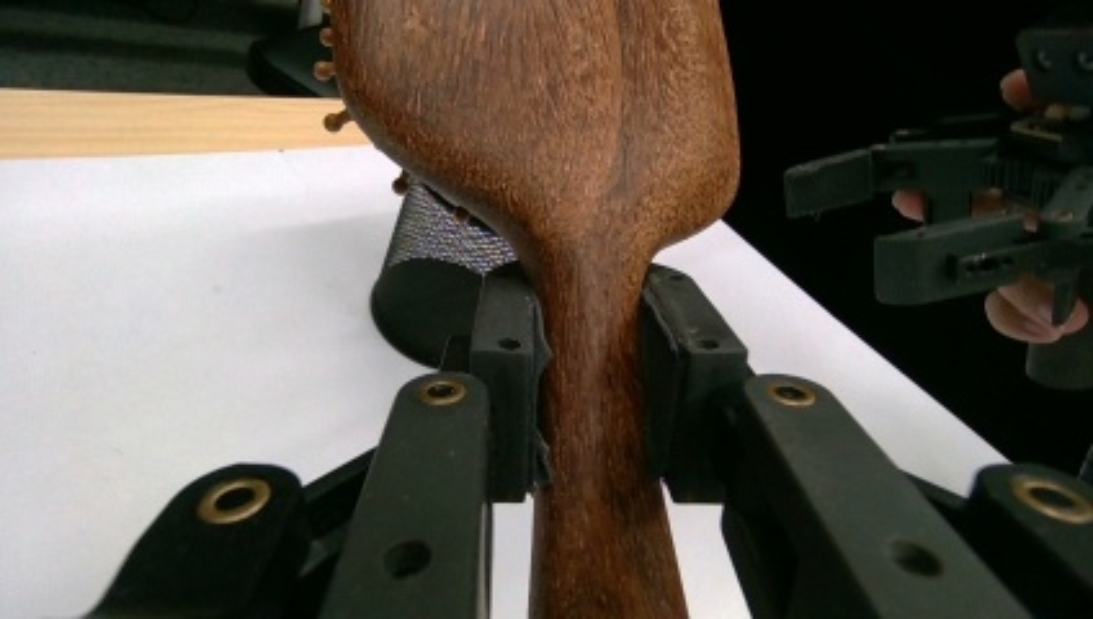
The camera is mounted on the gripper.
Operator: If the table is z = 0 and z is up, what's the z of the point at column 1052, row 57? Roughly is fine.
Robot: It's 0.24 m up.
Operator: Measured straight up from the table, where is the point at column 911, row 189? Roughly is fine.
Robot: It's 0.17 m up.
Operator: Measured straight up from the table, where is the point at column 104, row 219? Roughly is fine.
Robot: It's 0.00 m up.
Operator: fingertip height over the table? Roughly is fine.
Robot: I'd estimate 0.15 m.
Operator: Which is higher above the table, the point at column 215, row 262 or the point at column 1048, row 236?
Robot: The point at column 1048, row 236 is higher.
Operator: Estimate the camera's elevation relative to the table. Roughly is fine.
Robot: It's 0.22 m up.
